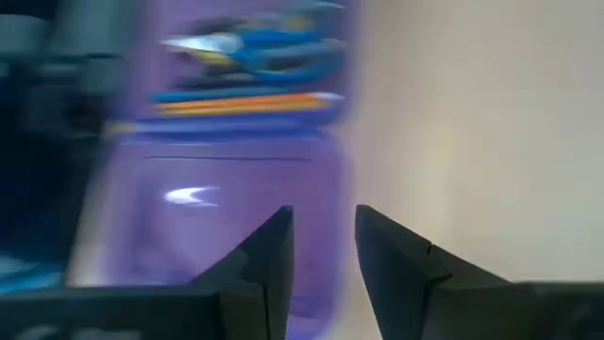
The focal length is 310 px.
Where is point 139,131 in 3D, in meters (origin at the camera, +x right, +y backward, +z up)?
(-0.155, -0.290, 0.036)

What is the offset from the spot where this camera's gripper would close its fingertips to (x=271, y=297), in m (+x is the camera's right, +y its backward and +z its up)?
(-0.017, 0.045, -0.008)

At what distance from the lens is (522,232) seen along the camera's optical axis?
0.557ft

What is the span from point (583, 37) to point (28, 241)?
467mm

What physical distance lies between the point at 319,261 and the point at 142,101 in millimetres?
228

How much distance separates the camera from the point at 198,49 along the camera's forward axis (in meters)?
0.284

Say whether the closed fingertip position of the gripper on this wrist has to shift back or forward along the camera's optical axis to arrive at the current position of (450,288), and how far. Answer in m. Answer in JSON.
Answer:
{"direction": "back", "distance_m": 0.055}

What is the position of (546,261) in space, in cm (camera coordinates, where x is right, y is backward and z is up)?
(13.2, -16.3, -4.9)

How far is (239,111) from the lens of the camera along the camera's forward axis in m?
0.251

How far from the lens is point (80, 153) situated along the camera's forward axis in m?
0.303

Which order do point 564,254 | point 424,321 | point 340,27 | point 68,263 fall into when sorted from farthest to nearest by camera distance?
point 68,263, point 340,27, point 564,254, point 424,321

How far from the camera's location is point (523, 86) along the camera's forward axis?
187 mm

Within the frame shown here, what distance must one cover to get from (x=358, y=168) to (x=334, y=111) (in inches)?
1.85

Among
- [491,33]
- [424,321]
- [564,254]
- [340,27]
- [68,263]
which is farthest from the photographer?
[68,263]

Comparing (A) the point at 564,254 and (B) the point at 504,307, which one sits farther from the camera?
(A) the point at 564,254

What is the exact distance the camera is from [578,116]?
173 mm

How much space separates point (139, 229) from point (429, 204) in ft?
0.767

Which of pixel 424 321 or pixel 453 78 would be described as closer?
pixel 424 321

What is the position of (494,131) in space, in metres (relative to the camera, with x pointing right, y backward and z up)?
(0.118, -0.186, 0.023)

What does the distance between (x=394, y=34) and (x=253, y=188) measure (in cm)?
15.5

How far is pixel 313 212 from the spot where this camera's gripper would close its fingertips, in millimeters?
105

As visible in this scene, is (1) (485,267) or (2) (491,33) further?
(2) (491,33)

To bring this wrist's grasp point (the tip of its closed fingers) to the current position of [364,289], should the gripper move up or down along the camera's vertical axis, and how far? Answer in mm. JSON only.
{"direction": "down", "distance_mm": 56}

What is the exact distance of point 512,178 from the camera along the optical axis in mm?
177

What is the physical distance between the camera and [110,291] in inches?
1.39

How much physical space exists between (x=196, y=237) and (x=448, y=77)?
21.8 centimetres

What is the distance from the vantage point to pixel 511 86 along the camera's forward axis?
0.189 m
